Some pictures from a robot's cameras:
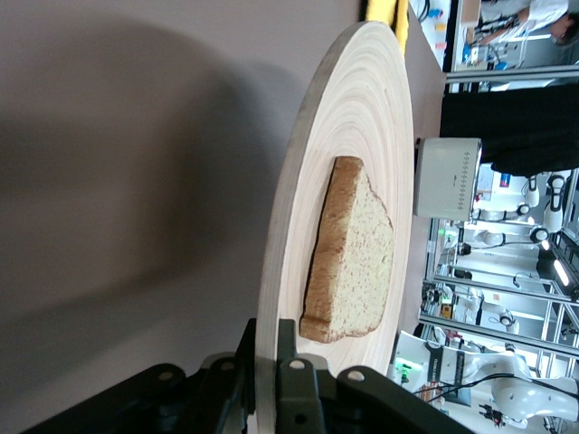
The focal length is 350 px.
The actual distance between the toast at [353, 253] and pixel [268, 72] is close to 17 centimetres.
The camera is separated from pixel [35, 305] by 14 centimetres.
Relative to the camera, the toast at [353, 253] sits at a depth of 22 centimetres.
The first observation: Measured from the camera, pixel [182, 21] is 20 centimetres away.
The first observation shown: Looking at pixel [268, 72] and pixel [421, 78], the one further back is pixel [421, 78].
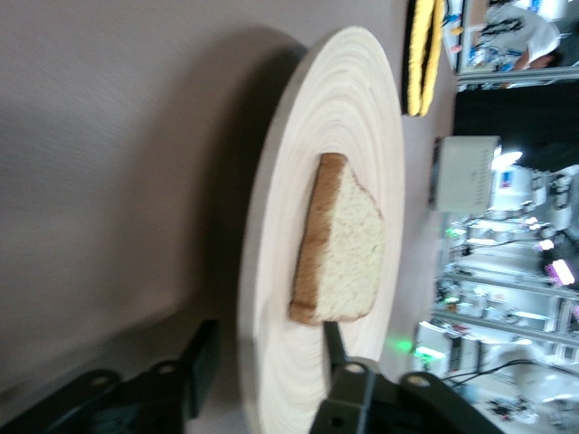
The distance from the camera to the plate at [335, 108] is 24 centimetres.
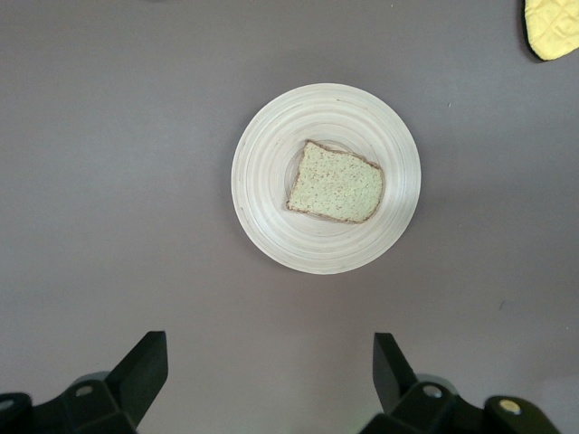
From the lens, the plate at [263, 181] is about 57 centimetres away.
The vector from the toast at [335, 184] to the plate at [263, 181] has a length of 12 centimetres.
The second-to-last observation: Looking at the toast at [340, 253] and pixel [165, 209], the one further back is the toast at [340, 253].
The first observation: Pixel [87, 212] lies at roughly 16 centimetres from the camera.
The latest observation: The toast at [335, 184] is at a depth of 57 centimetres.
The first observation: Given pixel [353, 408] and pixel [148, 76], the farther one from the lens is pixel [148, 76].
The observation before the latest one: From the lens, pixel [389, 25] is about 45 centimetres away.
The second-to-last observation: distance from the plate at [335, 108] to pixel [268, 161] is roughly 12 centimetres
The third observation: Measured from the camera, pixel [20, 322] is 62 centimetres away.
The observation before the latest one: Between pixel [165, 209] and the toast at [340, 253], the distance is 15 centimetres.
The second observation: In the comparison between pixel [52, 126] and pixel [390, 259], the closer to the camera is pixel [52, 126].
